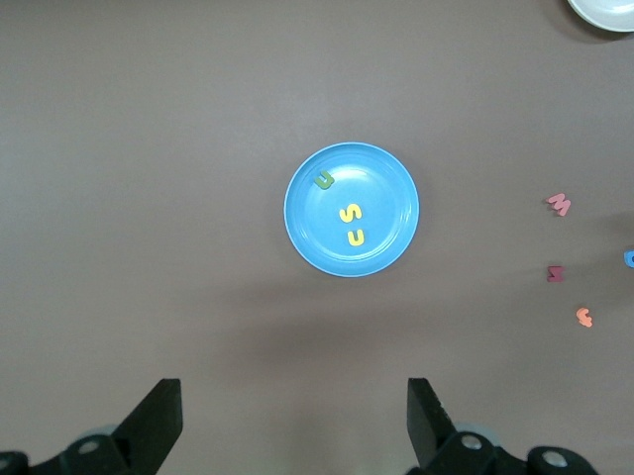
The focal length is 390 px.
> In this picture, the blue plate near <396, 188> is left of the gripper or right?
right
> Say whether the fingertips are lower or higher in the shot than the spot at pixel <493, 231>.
lower
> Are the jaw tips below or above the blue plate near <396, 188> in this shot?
below
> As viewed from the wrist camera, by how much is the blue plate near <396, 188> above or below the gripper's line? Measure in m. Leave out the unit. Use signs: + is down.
-0.105
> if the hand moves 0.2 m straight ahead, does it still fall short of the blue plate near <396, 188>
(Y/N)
Y
